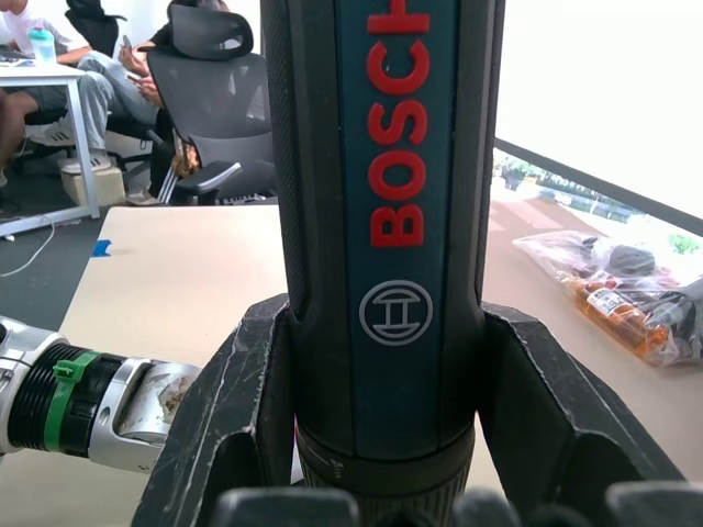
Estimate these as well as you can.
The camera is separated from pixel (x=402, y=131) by 61 millimeters.
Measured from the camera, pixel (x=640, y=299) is 473 millimeters away.
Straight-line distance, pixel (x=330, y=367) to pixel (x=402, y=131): 40 millimeters.
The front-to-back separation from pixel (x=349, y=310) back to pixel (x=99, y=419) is 143 millimeters.
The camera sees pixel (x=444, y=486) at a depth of 84 millimeters.
